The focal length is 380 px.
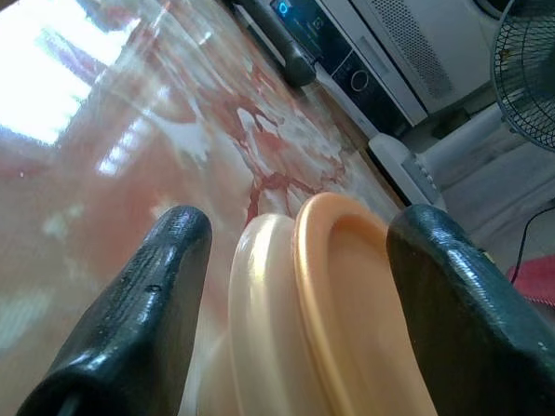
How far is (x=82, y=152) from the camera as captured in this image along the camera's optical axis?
13.6cm

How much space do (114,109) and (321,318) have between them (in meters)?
0.14

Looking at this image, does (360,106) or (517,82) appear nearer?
(517,82)

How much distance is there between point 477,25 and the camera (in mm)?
710

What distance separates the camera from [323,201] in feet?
0.42

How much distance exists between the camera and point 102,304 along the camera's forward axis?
0.201ft

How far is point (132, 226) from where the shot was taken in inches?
5.30

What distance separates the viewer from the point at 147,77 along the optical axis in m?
0.20

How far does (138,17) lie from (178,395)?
238mm

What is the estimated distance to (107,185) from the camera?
0.447ft

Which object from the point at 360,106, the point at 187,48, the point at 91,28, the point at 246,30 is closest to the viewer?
the point at 91,28

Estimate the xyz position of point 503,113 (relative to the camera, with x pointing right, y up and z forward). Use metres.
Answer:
(0.353, 0.149, 0.579)

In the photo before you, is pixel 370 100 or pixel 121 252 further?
pixel 370 100

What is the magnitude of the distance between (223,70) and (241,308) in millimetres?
258

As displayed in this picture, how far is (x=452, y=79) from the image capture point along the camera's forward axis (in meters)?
0.81

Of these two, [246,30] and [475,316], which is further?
[246,30]

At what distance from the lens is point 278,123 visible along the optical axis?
335 millimetres

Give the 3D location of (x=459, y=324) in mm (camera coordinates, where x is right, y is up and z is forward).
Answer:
(32, -21, 65)

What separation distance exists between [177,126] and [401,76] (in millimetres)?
717

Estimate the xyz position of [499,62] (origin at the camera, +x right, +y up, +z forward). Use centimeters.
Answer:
(33.2, 21.8, 55.4)

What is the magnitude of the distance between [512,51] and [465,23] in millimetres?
197

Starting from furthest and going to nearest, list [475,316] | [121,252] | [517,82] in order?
[517,82], [121,252], [475,316]

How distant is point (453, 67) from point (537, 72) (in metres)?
0.24
